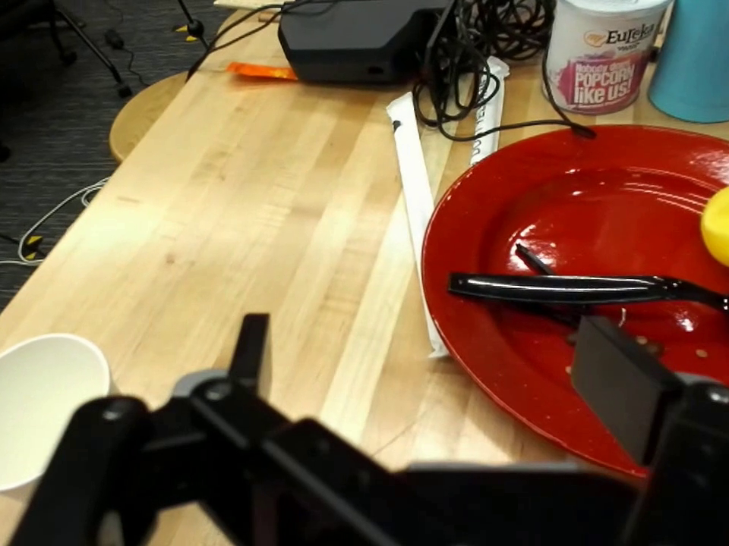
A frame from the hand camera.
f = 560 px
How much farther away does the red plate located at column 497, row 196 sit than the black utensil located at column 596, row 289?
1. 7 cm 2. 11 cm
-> 1
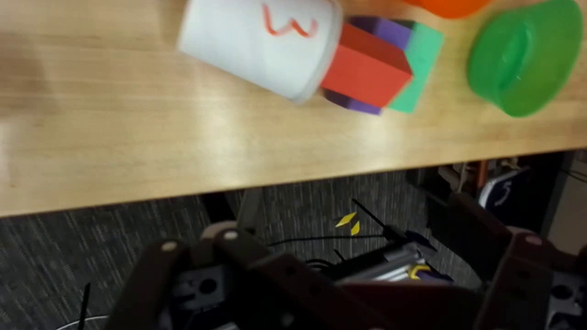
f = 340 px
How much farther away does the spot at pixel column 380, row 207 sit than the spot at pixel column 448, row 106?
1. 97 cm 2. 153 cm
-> 2
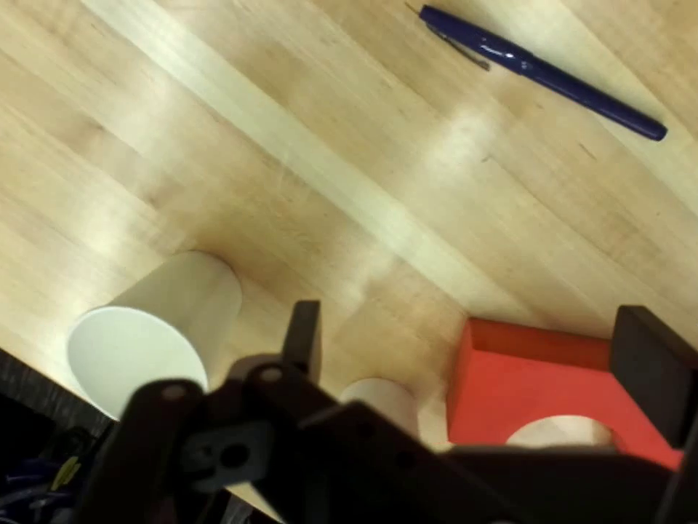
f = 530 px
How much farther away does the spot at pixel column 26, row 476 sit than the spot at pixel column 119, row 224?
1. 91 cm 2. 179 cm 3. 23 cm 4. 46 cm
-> 4
